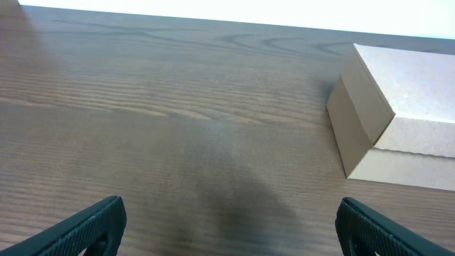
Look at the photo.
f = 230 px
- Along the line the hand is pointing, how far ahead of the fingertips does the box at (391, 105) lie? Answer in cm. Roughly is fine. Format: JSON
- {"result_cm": 12}
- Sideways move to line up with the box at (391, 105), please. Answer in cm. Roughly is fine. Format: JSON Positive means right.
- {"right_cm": 14}
